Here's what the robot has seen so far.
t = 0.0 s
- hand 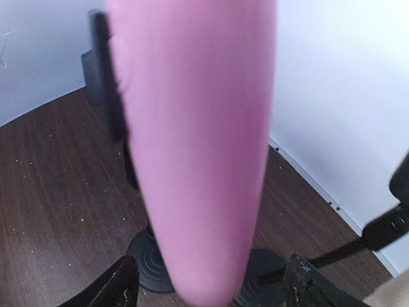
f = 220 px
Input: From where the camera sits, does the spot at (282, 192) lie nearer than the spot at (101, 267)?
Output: no
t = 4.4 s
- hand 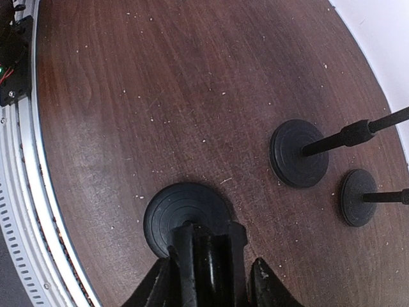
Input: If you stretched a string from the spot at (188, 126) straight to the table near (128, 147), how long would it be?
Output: 8.9cm
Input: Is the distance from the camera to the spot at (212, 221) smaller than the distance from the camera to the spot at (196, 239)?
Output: no
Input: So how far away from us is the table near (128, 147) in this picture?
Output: 28.4cm
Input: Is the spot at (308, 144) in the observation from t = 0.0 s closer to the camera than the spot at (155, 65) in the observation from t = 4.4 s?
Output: no
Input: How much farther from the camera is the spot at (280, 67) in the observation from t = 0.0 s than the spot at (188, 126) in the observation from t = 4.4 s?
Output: 11.3cm
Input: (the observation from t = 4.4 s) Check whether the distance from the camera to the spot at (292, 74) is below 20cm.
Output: no
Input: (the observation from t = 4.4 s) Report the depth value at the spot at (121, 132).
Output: 28.6cm
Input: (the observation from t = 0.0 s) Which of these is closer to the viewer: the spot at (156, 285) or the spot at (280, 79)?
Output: the spot at (156, 285)
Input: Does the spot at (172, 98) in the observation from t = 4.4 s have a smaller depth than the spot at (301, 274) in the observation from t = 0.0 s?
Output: no
